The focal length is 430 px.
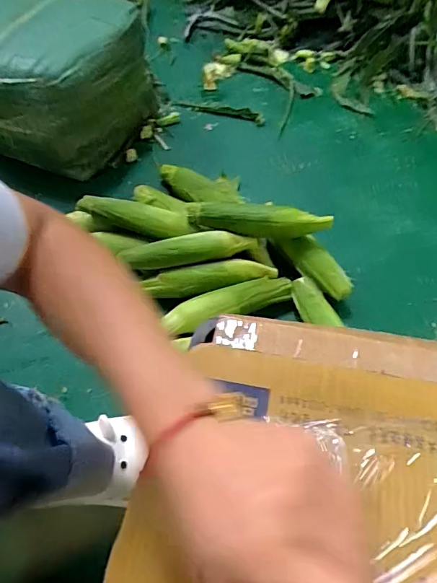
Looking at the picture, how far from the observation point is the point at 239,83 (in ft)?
3.73

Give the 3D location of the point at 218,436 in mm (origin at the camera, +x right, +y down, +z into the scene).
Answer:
(0, 77, 229)

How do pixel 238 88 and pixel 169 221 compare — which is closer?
pixel 169 221

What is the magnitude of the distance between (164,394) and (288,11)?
1.25 meters

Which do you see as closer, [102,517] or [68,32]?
[102,517]

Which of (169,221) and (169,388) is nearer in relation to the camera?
(169,388)

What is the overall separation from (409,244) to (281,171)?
12.14 inches

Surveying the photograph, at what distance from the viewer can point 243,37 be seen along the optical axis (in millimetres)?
1247

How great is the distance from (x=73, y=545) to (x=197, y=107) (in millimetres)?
953

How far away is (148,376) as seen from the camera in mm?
263

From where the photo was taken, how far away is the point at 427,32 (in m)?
1.04

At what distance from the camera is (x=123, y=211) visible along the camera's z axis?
2.558ft

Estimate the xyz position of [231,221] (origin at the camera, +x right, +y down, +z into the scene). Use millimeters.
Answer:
(23, -120, 735)

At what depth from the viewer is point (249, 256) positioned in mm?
760

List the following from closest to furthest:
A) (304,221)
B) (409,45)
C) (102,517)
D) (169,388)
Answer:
(169,388) < (102,517) < (304,221) < (409,45)

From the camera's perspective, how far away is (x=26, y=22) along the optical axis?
96.2 cm

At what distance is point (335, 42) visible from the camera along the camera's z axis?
1168 mm

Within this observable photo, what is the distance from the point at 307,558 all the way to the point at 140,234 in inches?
26.93

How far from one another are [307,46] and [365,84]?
205mm

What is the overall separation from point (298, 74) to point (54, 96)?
646 mm

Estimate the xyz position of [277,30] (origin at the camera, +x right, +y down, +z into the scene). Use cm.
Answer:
(15.9, -70.4, 116.6)

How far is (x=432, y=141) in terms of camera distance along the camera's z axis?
0.97 m

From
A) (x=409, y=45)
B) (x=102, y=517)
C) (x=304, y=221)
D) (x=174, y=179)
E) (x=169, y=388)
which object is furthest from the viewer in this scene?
(x=409, y=45)
